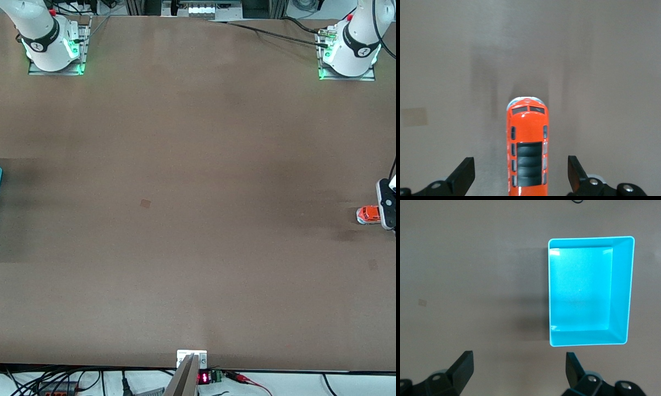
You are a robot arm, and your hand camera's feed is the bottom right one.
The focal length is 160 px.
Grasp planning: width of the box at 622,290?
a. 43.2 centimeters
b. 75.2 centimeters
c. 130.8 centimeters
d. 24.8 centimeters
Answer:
d.
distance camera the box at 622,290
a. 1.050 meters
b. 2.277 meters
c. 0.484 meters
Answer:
c.
